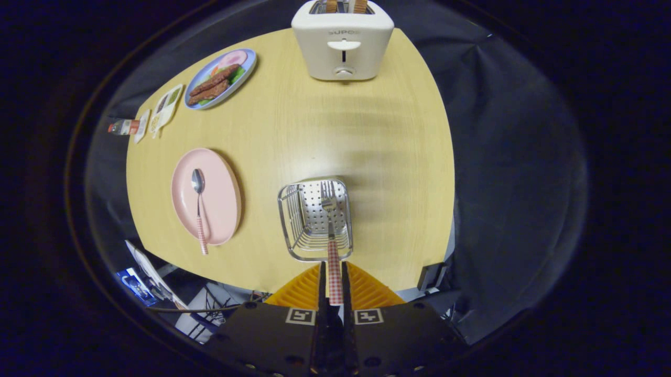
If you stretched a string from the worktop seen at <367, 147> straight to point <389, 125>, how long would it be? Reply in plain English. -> The distance is about 2.3 in.
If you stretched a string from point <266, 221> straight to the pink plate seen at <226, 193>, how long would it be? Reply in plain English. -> The distance is about 4.0 in.
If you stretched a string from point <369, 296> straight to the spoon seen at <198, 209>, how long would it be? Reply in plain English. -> The distance is about 14.5 in.
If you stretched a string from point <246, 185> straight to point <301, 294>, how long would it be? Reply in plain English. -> The distance is about 9.7 in.
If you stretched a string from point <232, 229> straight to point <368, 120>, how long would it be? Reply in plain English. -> The distance is about 12.7 in.
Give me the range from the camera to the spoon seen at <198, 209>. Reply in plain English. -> Depth: 10.3 in.
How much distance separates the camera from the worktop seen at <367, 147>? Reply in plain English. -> It's about 10.0 in away.
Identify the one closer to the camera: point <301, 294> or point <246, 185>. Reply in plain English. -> That would be point <301, 294>.
